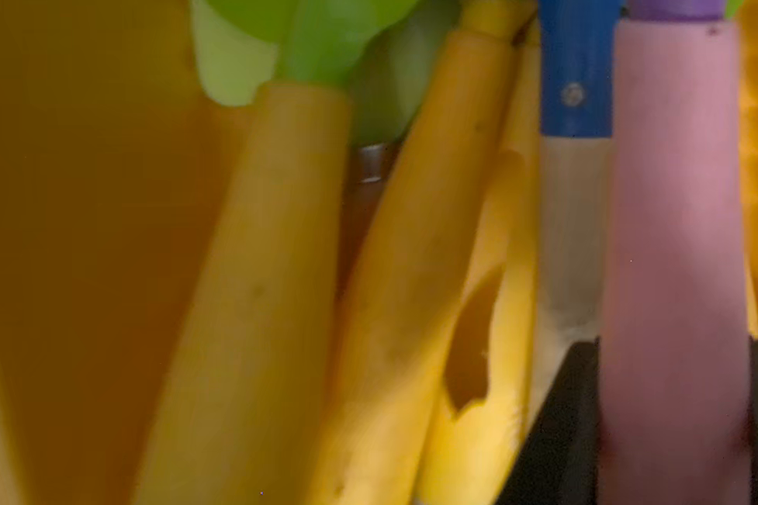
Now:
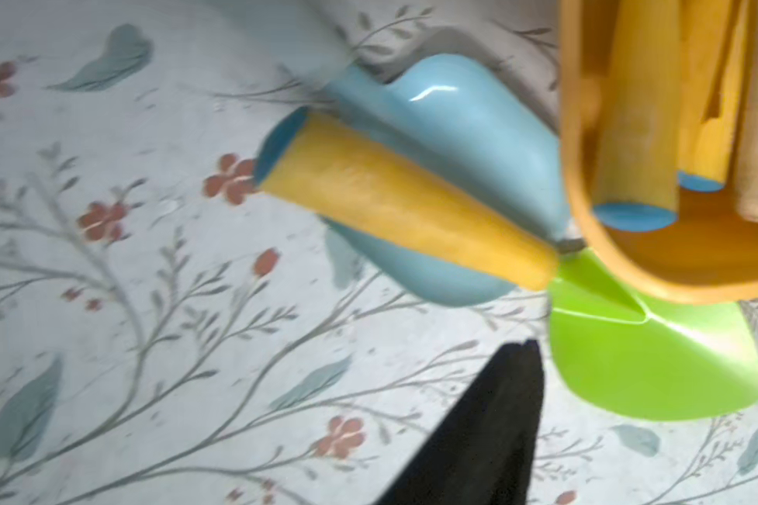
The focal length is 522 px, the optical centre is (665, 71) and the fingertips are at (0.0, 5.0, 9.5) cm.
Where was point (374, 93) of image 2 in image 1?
out of view
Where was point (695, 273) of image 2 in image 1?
out of view
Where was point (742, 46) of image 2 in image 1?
[528, 259]
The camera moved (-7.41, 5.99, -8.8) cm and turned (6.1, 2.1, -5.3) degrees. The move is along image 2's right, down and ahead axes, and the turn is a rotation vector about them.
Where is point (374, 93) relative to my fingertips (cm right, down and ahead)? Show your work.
In image 1: out of view, so can't triangulate
Estimated depth: about 18.1 cm
Right of the camera = (x - centre x) * depth / focal length = (374 - 665) * 18.1 / 522 = -10.1 cm
Down from the camera = (y - centre y) * depth / focal length = (93 - 71) * 18.1 / 522 = 0.8 cm
Offset = (right, down, depth) - fingertips = (-10.1, 0.8, 18.1) - (0.0, 5.0, 9.5) = (-10.1, -4.2, 8.6) cm
Between the fingers? no
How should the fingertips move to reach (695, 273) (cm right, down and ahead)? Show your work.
In image 1: out of view, so can't triangulate
Estimated depth: about 17.0 cm
Right of the camera: about 1.0 cm
Down from the camera: about 6.2 cm
Offset = (right, down, depth) - fingertips = (1.0, 6.2, 17.0) - (0.0, 5.0, 9.5) = (1.0, 1.2, 7.5) cm
Between the fingers? no
